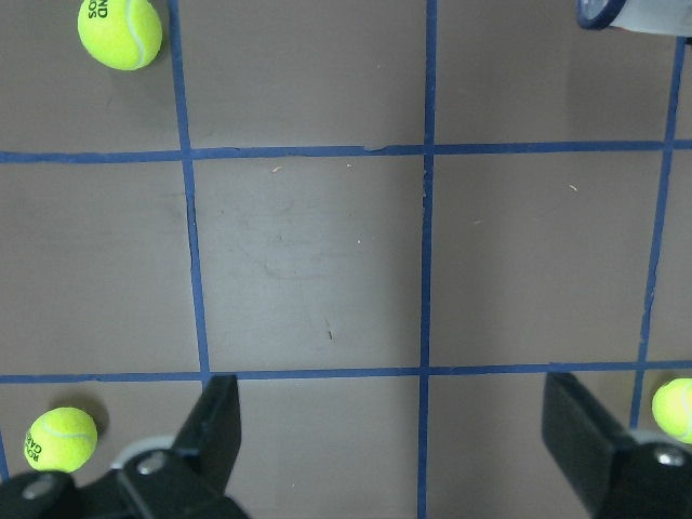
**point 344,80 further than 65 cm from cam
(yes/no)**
no

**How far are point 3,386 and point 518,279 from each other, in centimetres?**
56.5 cm

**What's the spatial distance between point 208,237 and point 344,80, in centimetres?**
20.5 cm

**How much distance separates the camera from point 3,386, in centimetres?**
54.7 cm

